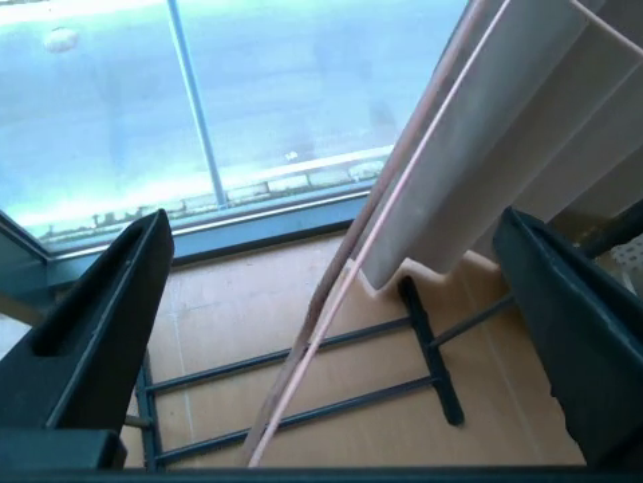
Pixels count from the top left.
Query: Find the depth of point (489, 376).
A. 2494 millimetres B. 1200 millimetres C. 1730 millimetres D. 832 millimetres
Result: B
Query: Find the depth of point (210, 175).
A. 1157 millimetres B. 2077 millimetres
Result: A
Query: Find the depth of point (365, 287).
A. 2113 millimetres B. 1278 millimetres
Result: B
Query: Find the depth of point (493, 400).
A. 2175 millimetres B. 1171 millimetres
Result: B
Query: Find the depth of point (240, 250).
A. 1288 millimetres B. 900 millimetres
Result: A
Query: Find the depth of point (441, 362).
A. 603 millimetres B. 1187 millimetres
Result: B
